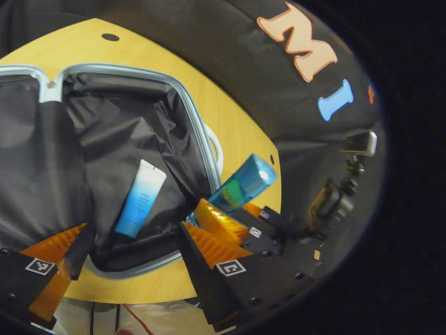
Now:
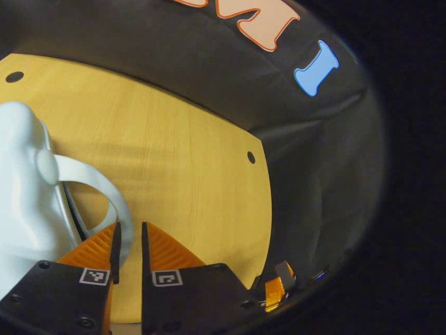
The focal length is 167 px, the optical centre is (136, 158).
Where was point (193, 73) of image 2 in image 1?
[251, 84]
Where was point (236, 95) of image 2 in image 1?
[273, 108]
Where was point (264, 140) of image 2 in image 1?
[281, 150]
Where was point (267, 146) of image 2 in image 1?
[282, 156]
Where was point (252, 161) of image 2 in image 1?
[272, 163]
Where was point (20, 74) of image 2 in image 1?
[115, 37]
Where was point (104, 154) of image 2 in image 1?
hidden
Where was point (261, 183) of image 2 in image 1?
[276, 183]
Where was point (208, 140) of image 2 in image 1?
[249, 137]
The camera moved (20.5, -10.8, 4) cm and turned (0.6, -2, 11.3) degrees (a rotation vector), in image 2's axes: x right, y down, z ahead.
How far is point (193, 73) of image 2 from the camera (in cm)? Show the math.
Match in image 1: (251, 84)
Lens distortion: too large to triangulate
Depth: about 38.6 cm
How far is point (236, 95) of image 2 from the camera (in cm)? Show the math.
Match in image 1: (273, 108)
Lens distortion: too large to triangulate
Depth: about 41.8 cm
